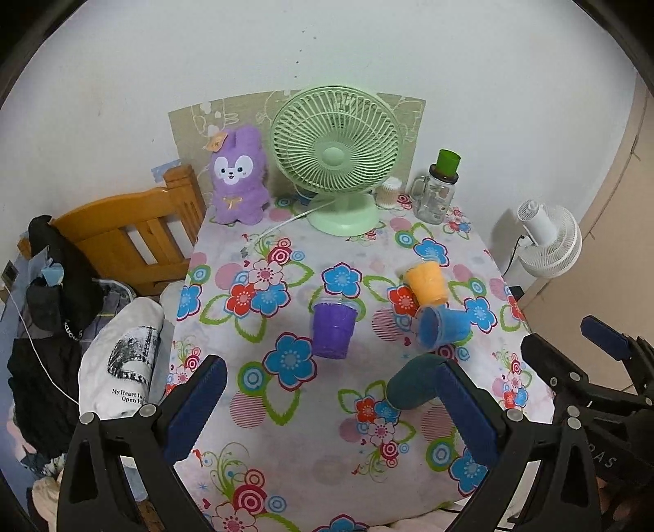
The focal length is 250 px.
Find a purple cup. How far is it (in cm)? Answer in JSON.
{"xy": [334, 314], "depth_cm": 36.4}
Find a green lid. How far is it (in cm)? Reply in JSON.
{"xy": [448, 161], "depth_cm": 46.6}
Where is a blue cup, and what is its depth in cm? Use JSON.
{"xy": [439, 325], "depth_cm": 35.1}
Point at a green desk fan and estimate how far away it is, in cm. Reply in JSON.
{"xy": [334, 139], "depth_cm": 33.1}
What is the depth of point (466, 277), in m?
0.50
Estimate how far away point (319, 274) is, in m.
0.49
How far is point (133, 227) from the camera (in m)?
0.59
